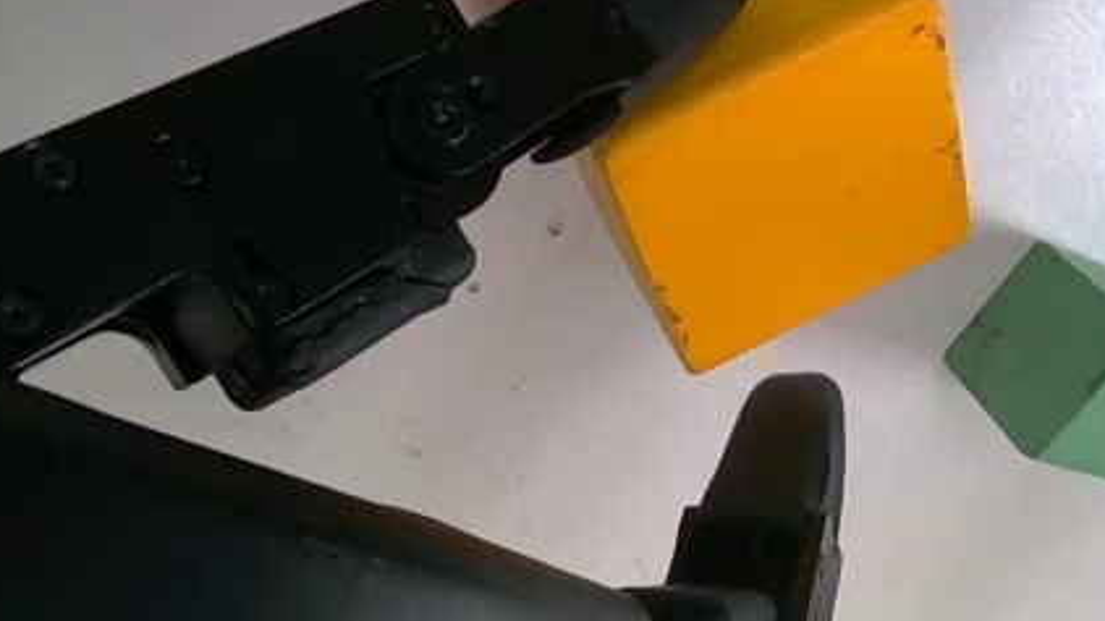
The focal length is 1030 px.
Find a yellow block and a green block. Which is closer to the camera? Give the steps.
Yellow block: pixel (789, 176), depth ≈ 13.6 cm
Green block: pixel (1090, 376), depth ≈ 27.1 cm
Depths: 13.6 < 27.1
Closer to the camera: yellow block
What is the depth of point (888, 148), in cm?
13.8
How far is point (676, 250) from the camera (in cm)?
13.9
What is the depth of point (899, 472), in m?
0.341
